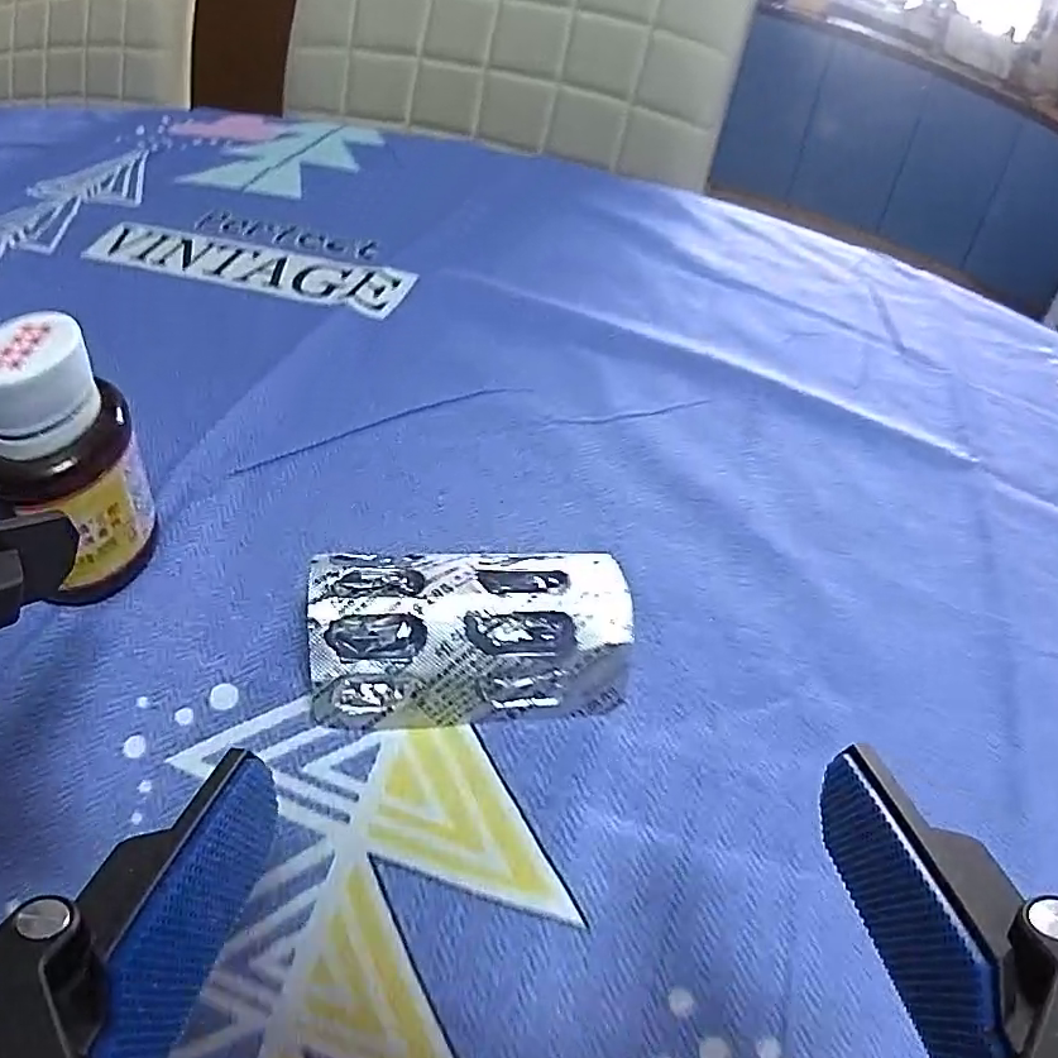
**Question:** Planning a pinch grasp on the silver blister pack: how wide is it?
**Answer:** 3.9 cm

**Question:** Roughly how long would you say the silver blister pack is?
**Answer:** 7.3 cm

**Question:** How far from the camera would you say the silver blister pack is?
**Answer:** 17.1 cm

